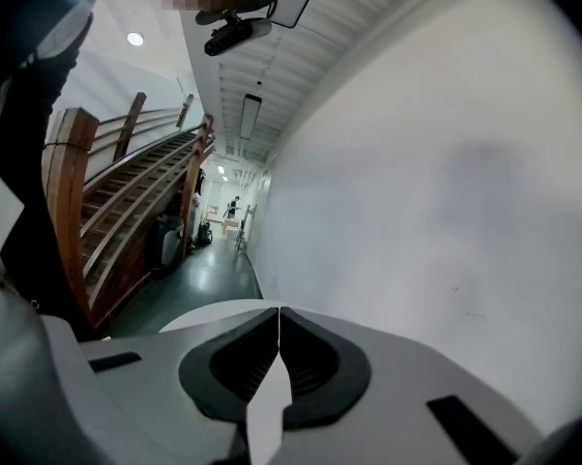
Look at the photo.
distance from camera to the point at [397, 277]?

Seen from the camera, the point at [397, 277] lies at a depth of 40.1 centimetres.

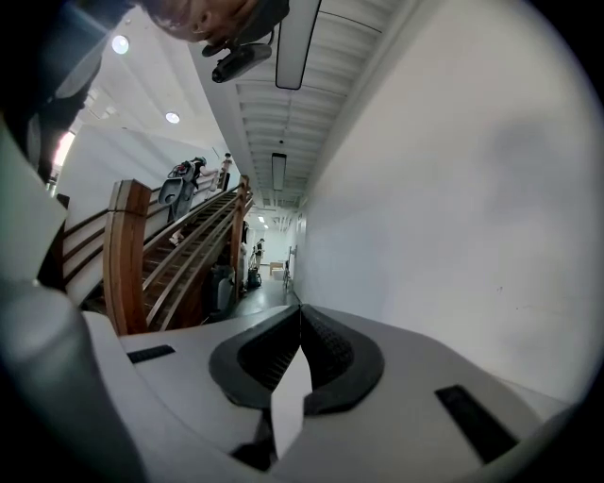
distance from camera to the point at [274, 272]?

Seen from the camera, the point at [274, 272] lies at a depth of 349.0 centimetres.

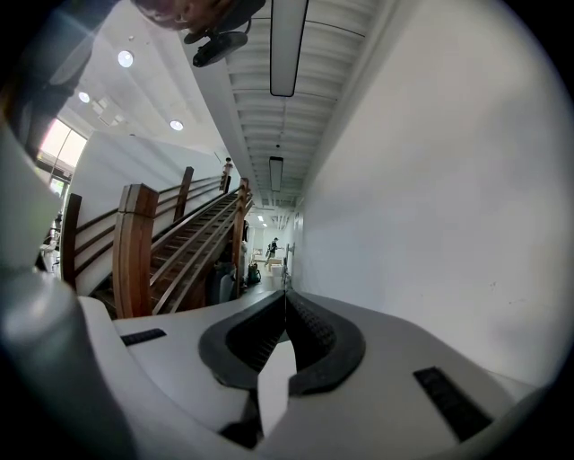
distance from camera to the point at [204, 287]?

Seen from the camera, the point at [204, 287] lies at a depth of 142.7 centimetres.

